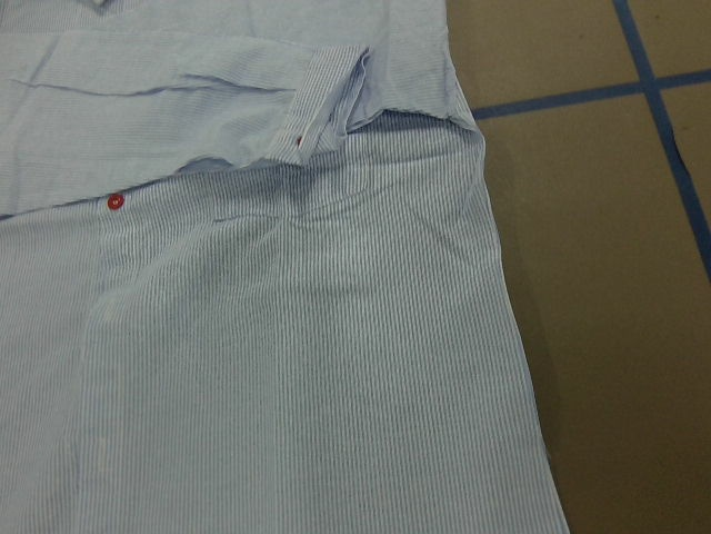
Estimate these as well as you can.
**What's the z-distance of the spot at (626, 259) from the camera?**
That's 314 millimeters.

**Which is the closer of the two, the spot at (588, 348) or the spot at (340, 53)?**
The spot at (588, 348), I think.

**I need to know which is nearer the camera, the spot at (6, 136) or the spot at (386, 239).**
Looks like the spot at (386, 239).

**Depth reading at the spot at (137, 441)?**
It's roughly 319 millimeters from the lens.

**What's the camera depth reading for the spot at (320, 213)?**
The spot at (320, 213) sits about 357 millimeters away.

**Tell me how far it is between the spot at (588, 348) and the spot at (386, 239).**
About 139 millimeters.

